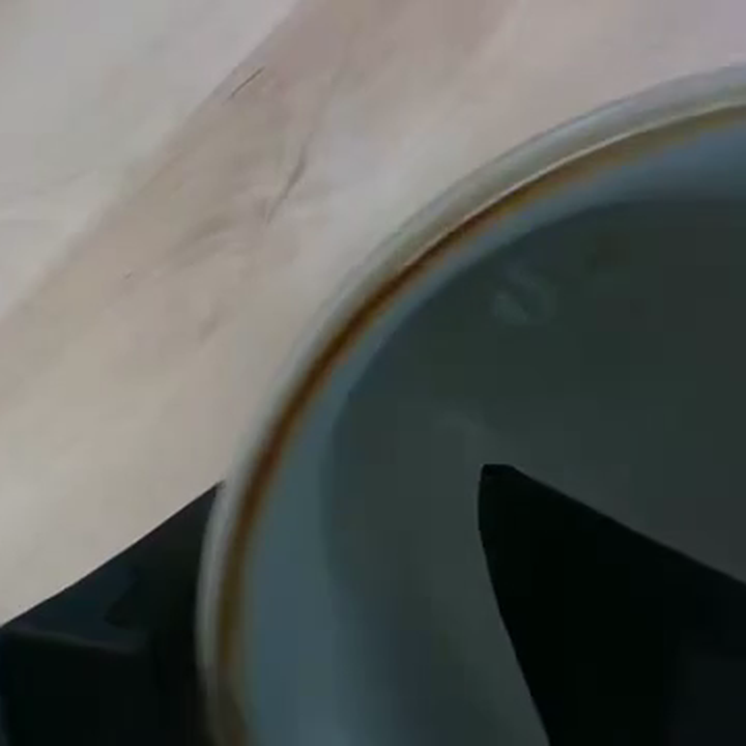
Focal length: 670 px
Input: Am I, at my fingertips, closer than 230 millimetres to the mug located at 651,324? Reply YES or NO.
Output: YES
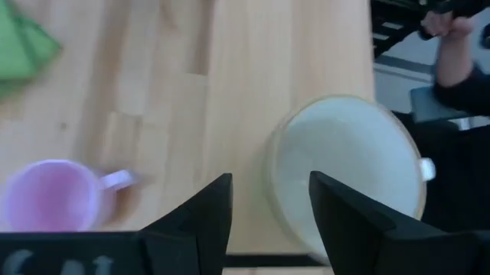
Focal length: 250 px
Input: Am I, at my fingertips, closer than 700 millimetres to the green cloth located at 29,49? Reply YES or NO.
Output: YES
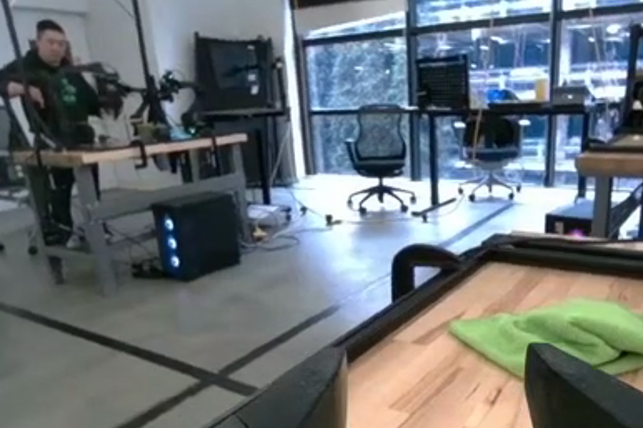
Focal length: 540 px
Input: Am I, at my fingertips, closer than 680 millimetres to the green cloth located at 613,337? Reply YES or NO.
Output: YES
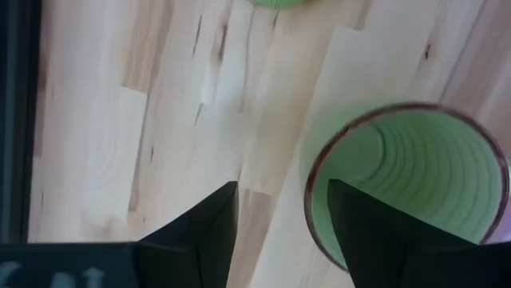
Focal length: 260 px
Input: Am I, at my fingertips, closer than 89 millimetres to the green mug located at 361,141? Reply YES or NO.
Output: NO
